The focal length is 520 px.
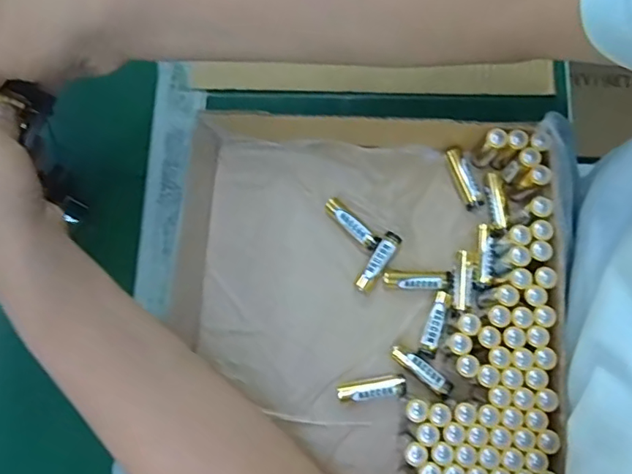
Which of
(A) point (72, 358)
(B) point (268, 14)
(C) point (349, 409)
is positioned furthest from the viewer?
(C) point (349, 409)

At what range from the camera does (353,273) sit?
0.395 m

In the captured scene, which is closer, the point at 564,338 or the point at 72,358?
the point at 72,358

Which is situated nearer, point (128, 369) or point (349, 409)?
point (128, 369)

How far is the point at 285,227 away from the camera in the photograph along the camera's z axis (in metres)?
0.403

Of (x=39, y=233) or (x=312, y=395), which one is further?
(x=312, y=395)

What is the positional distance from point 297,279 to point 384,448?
135 millimetres

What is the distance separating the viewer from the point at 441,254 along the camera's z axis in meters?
0.394

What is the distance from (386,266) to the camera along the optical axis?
15.17 inches

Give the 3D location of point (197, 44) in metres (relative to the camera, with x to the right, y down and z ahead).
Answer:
(-0.074, -0.119, 0.323)

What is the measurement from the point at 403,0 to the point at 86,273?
0.242 m

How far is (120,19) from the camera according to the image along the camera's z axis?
0.306 m

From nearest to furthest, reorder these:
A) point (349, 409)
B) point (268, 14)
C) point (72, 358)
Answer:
point (72, 358)
point (268, 14)
point (349, 409)

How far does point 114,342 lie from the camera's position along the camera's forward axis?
0.286 m

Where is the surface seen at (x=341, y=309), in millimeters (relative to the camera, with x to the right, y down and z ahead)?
(19, 54, 392)

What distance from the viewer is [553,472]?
317mm

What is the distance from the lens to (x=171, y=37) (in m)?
0.318

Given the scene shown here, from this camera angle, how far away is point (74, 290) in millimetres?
287

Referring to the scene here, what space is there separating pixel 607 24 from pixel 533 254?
5.66 inches

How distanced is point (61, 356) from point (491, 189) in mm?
309

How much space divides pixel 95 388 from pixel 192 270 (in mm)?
128

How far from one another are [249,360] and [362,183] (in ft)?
0.532

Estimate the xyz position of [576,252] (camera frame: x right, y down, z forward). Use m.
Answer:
(0.176, 0.011, 0.352)
